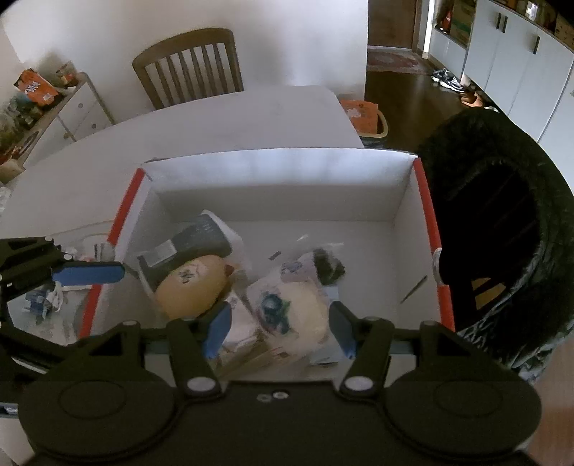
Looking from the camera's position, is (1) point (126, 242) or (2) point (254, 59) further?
(2) point (254, 59)

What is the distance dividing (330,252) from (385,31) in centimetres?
290.7

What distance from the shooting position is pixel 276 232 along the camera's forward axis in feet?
1.015

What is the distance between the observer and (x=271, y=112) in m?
0.429

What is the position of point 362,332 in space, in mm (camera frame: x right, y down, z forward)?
(30, 32, 92)

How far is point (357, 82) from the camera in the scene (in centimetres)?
106.5

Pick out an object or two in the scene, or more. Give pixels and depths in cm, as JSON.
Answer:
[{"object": "bagged bun", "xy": [294, 312], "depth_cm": 19.2}, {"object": "white counter", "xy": [215, 125], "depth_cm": 43.0}]

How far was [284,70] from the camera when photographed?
3.288ft

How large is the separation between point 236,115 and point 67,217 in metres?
0.374

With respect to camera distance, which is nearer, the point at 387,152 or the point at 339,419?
the point at 339,419

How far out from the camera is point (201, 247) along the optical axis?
0.247 meters

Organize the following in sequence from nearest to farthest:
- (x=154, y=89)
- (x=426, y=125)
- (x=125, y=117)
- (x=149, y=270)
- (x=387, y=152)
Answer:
(x=387, y=152) → (x=149, y=270) → (x=154, y=89) → (x=125, y=117) → (x=426, y=125)

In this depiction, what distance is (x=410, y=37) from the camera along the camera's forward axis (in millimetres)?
1925

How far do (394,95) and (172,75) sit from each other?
5.138 feet

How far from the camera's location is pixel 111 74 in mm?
859

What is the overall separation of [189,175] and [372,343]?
24.0 centimetres

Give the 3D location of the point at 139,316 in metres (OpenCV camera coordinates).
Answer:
(-0.150, 0.074, 0.245)

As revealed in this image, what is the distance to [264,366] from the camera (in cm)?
23.8
